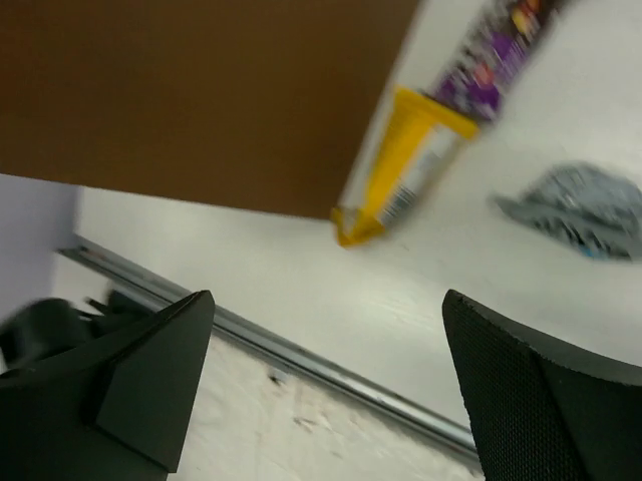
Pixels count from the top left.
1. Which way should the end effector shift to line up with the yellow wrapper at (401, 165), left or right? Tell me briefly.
The yellow wrapper at (401, 165)? right.
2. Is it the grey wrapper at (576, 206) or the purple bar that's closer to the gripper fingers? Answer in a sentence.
The grey wrapper is nearest.
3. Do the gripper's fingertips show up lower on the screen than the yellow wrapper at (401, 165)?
Yes.
